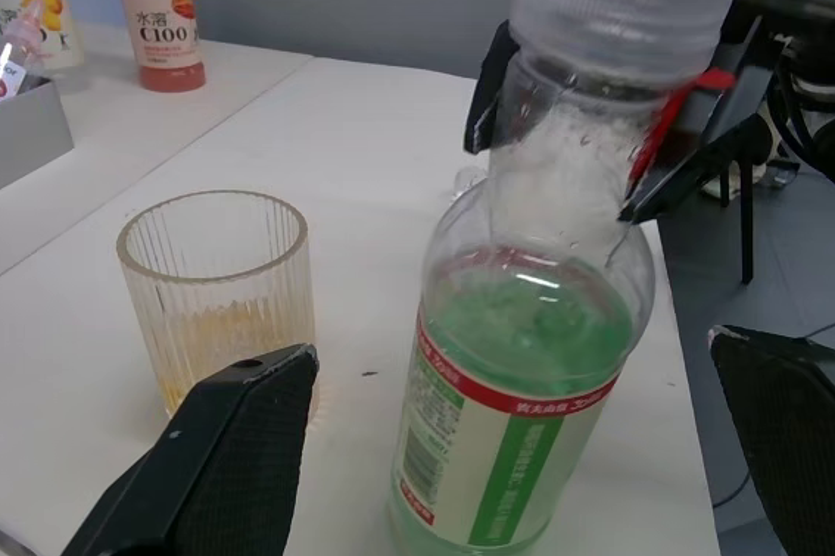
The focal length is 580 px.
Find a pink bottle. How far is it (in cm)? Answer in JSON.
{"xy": [158, 13], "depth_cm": 52.8}
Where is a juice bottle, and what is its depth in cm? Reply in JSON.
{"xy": [513, 406], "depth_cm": 15.7}
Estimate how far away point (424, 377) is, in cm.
16.9
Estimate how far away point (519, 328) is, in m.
0.150
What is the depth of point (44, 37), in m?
0.501
